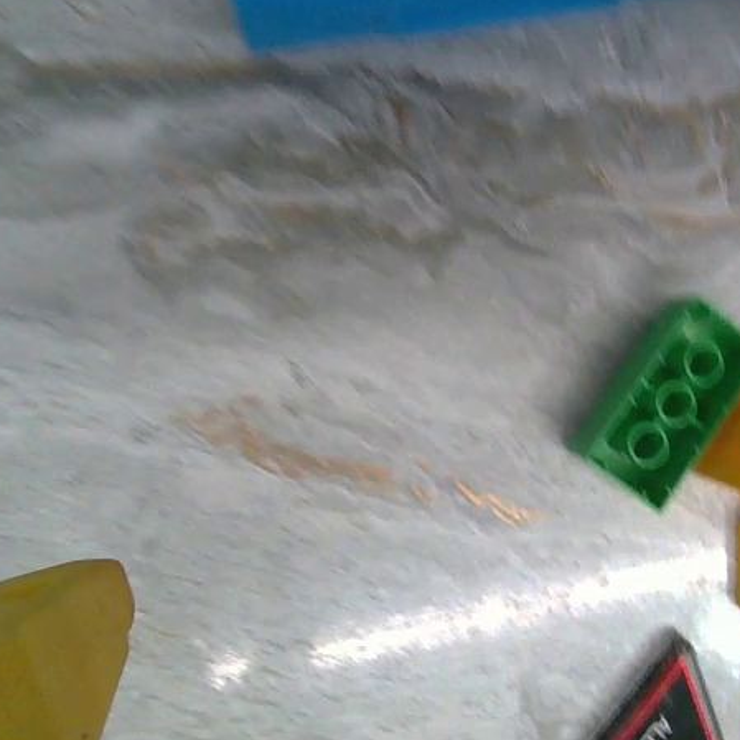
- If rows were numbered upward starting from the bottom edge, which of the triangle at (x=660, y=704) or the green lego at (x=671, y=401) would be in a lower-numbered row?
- The triangle.
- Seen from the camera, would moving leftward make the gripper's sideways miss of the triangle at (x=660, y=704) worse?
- Yes.
